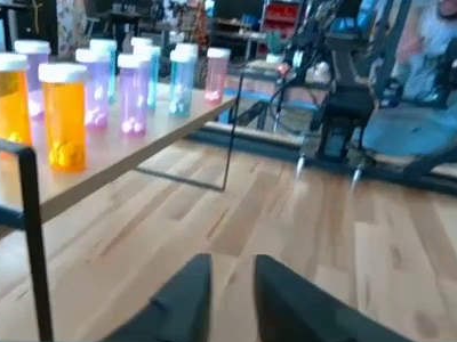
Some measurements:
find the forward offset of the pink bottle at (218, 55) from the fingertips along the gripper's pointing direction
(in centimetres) 38.2
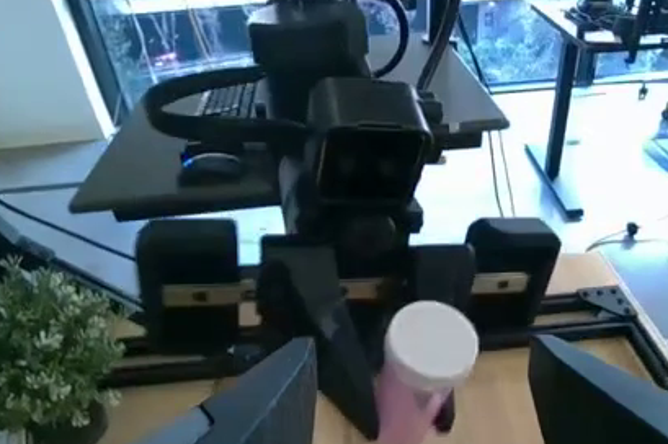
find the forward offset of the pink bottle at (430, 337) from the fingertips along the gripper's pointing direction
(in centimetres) 4.1
